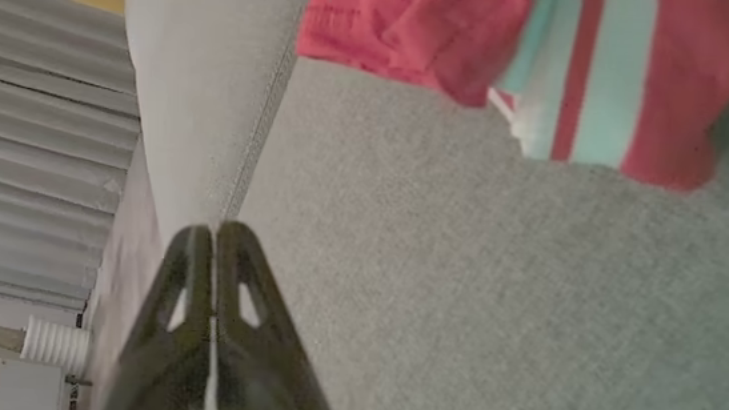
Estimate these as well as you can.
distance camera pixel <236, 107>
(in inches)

Around 24.0 inches.

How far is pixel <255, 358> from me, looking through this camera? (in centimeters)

Depth: 7.6 centimeters.

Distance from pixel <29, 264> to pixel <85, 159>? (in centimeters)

It comes to 79.0 centimeters.

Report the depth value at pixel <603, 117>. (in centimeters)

13.6 centimeters, roughly.

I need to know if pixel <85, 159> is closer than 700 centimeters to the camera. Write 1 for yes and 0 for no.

1

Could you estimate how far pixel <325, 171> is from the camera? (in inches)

I'd say 11.9 inches.

